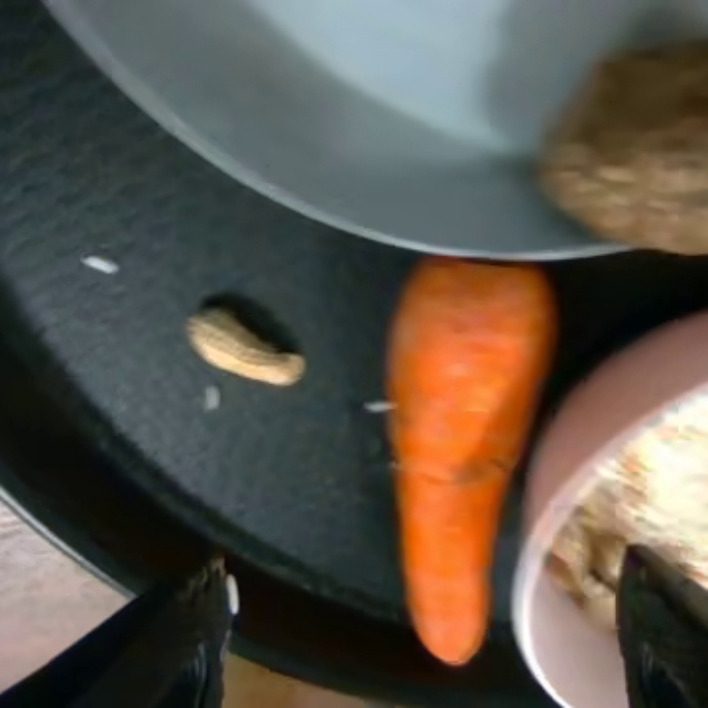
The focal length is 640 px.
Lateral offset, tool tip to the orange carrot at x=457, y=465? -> Right 7 mm
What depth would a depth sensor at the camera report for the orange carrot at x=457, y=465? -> 142 mm
